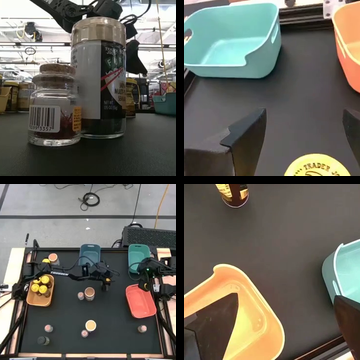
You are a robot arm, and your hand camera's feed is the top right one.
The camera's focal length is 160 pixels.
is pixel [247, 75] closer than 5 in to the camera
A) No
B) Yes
A
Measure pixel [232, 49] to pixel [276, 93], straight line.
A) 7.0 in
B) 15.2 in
A
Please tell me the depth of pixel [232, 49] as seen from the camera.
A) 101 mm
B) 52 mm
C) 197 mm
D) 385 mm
D
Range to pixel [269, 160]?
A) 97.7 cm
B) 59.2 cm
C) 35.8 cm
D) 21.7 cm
D
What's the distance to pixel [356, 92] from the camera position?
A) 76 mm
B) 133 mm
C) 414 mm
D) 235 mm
D
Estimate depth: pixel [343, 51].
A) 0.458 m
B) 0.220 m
B
